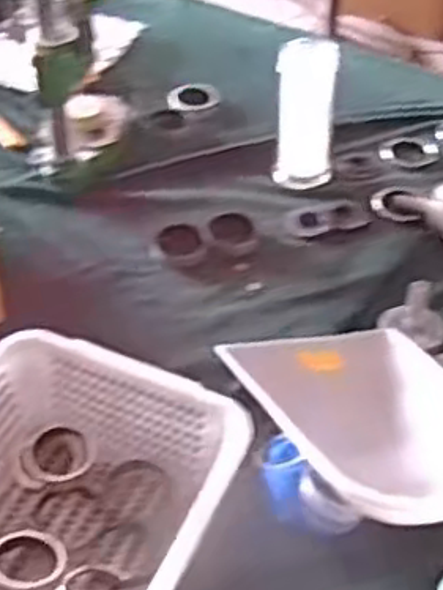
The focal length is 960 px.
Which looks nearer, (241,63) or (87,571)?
(87,571)

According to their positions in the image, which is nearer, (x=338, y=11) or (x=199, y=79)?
(x=199, y=79)

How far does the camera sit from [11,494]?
898 mm

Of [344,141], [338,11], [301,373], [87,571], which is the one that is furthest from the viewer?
[338,11]

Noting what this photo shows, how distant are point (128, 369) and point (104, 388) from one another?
0.119 feet

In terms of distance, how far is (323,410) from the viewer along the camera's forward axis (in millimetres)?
892

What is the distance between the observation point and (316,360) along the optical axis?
0.96m

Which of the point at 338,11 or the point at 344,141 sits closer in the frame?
the point at 344,141

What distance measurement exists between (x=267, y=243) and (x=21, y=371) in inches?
14.67

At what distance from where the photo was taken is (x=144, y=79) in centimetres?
141.4

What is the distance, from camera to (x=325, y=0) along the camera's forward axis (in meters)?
2.66

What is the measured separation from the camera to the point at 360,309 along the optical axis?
1.11 meters

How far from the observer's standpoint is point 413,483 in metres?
0.84

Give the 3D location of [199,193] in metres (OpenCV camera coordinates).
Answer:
(-0.029, -0.131, 1.229)

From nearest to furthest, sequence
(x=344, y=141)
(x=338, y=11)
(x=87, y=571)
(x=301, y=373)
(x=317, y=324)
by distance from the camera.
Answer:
1. (x=87, y=571)
2. (x=301, y=373)
3. (x=317, y=324)
4. (x=344, y=141)
5. (x=338, y=11)

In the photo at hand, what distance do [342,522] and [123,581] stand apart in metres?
0.20

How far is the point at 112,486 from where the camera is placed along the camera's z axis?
0.90m

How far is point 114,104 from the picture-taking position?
130.5 cm

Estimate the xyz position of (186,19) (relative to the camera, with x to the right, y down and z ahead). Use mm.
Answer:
(-56, -440, 1516)

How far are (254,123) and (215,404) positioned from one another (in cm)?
56.1

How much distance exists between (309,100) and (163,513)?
54.1 cm

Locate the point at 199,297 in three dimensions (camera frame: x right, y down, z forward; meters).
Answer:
(-0.026, 0.002, 1.109)

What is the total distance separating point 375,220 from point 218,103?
0.959 ft
